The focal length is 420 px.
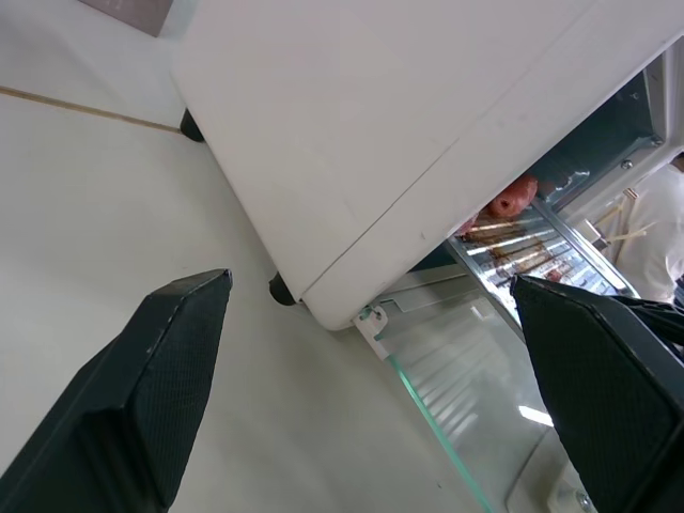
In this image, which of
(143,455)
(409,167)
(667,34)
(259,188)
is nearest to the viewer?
(143,455)

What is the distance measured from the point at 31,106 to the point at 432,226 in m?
0.201

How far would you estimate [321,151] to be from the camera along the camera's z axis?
0.576ft

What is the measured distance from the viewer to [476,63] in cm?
13.1

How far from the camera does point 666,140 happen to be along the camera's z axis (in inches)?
13.04

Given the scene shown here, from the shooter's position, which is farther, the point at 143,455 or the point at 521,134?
the point at 521,134

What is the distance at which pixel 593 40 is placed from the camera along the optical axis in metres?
0.111

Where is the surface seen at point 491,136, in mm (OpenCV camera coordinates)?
(46, -38, 130)

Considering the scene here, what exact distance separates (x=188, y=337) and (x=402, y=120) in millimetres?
108

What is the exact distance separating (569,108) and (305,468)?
0.151 m

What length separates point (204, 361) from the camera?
86 mm

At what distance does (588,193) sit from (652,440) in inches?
15.26

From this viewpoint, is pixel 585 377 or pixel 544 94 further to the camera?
pixel 544 94

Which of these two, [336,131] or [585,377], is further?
[336,131]

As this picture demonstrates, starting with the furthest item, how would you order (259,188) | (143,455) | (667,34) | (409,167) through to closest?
(259,188) → (409,167) → (667,34) → (143,455)

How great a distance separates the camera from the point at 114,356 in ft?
0.209

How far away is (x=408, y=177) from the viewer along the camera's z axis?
15.0 centimetres

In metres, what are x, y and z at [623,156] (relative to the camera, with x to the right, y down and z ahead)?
(0.245, -0.088, 0.362)

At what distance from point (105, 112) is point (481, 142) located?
0.661ft

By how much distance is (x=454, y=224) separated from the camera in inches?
5.54

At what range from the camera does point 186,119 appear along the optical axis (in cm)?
25.0

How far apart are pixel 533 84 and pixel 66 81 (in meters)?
0.236

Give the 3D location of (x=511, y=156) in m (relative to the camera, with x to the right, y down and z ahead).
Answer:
(0.051, -0.031, 0.127)
